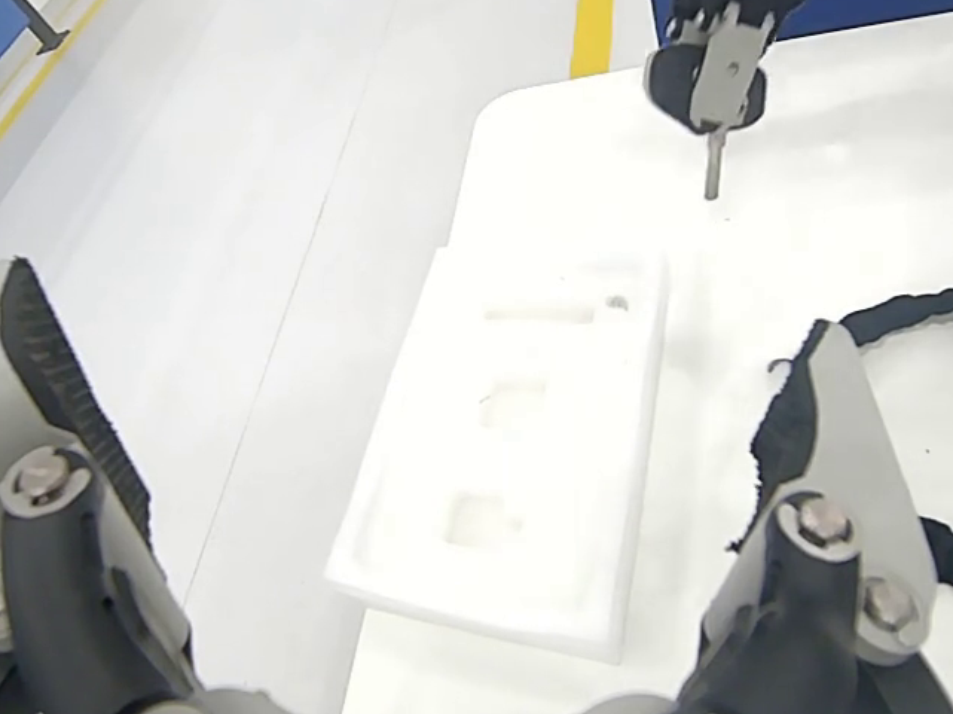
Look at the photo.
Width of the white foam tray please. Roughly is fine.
~0.20 metres
